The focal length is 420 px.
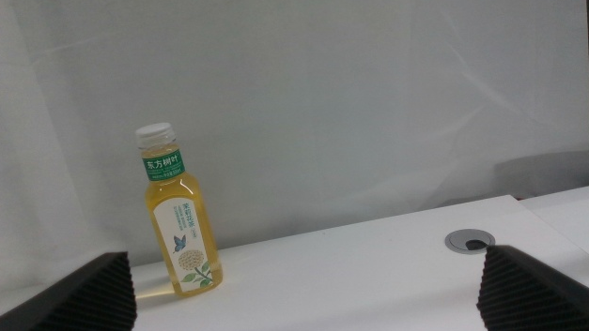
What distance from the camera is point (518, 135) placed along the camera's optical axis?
64.2 centimetres

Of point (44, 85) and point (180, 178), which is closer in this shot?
point (180, 178)

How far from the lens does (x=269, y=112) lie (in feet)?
1.92

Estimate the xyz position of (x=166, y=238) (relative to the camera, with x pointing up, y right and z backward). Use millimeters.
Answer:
(-86, -149, -498)

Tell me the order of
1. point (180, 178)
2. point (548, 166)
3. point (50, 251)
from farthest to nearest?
point (548, 166) → point (50, 251) → point (180, 178)

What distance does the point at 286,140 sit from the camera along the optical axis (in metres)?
0.60

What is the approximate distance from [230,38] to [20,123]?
296 mm

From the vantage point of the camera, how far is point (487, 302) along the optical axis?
0.12 m

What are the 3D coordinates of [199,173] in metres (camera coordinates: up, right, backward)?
(-0.012, -0.135, -0.607)

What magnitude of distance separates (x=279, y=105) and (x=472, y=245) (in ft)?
1.00

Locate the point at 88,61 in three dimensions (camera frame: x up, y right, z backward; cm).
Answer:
(13.2, -26.0, -53.9)

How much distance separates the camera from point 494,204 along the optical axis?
2.011ft

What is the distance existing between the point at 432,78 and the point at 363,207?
0.21m

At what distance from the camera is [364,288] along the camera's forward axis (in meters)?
0.48

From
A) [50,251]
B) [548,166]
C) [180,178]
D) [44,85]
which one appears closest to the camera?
[180,178]

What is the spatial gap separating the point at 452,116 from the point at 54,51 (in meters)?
0.54

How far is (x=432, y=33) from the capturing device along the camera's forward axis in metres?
0.57

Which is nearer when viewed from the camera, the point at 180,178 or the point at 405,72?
the point at 180,178

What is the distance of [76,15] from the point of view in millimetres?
519

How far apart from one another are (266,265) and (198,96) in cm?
24.4

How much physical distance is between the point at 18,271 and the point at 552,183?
0.83m

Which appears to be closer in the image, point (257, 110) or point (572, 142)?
point (257, 110)

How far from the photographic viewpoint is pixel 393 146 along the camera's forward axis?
0.62 m
